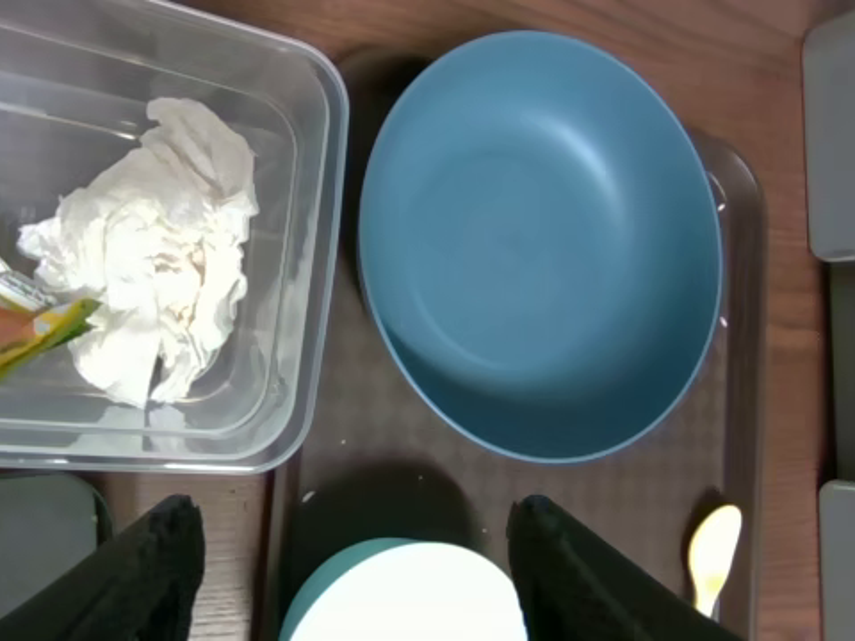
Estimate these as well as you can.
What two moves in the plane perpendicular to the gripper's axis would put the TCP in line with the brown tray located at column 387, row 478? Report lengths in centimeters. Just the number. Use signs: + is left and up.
-1.7, -12.4
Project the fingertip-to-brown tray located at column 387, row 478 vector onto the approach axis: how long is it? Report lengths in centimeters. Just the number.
15.3
